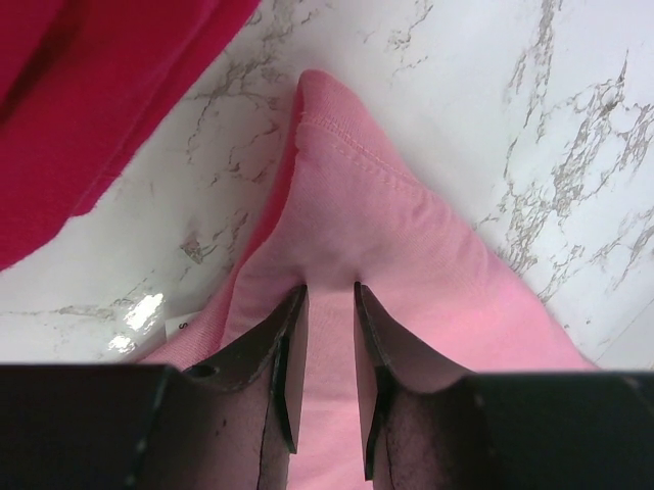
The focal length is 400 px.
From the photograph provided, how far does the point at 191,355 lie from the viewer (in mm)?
138

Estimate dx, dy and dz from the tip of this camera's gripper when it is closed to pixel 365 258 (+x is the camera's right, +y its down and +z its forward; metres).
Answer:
(0.014, -0.014, 0.003)

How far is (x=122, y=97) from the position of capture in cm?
6.3

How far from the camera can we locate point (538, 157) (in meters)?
0.179

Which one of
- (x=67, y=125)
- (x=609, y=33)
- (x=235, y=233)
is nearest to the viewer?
(x=67, y=125)

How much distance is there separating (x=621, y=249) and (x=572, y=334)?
0.204 feet

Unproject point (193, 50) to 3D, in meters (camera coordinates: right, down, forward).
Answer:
(-0.030, -0.042, 0.085)

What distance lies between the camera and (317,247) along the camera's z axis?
14.1cm

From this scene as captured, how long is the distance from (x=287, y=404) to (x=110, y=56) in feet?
0.275

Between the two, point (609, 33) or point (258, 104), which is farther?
point (609, 33)

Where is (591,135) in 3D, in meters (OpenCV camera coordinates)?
(0.122, -0.053, 0.188)

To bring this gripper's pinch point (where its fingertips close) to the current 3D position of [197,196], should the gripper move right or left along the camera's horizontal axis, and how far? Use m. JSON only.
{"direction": "left", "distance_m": 0.041}

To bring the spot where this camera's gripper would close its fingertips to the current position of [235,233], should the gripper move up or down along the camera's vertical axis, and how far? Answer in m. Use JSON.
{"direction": "up", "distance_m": 0.023}

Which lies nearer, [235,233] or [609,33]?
[235,233]

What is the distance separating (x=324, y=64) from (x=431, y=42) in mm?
40

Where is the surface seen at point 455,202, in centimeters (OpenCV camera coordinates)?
(5.2, -1.9, 17.0)

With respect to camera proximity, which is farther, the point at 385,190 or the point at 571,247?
the point at 571,247

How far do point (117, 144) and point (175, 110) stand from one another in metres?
0.048

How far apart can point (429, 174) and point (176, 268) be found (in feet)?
0.330

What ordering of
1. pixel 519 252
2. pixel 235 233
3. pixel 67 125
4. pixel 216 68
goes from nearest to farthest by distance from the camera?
pixel 67 125
pixel 216 68
pixel 235 233
pixel 519 252

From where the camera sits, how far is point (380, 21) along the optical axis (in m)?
0.125

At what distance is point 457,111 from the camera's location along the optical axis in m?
0.151

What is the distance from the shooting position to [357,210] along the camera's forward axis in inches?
5.46

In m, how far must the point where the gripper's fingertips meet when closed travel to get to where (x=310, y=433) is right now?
0.077

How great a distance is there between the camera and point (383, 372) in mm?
76

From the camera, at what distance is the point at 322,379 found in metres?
0.177

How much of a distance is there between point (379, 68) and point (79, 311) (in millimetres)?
124
